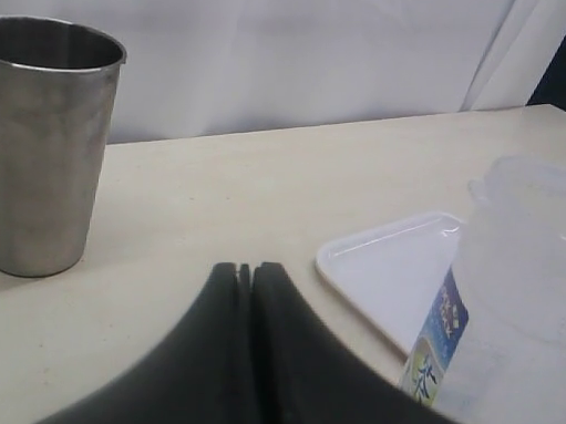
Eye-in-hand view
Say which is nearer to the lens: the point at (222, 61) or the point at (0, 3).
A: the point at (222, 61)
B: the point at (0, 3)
B
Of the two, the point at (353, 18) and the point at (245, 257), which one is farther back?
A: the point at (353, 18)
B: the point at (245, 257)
A
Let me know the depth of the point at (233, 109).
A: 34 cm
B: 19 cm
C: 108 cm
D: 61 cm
D
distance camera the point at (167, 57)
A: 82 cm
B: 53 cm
B
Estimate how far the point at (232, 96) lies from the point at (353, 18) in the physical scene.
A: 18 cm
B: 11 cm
A
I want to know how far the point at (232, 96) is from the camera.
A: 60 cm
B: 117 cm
A
